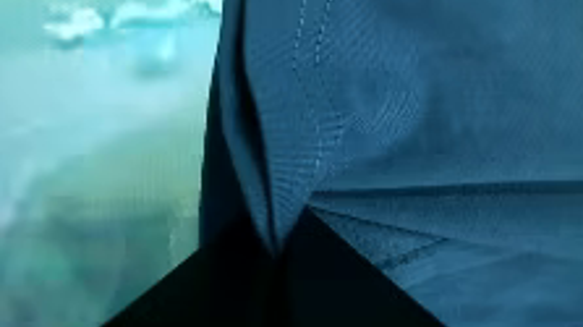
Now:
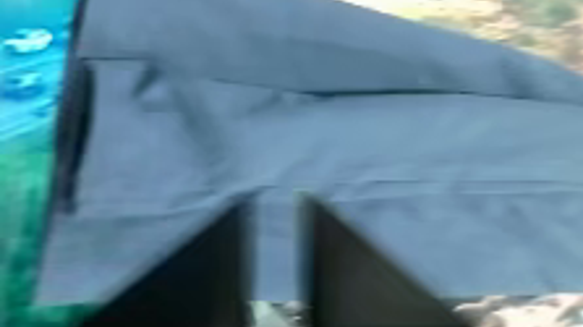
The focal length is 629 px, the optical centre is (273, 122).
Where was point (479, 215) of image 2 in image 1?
out of view
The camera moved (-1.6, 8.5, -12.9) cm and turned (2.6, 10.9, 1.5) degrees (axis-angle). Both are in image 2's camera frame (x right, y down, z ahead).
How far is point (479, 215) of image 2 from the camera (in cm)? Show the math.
Match in image 1: out of view, so can't triangulate
Depth by eye ≈ 39.3 cm
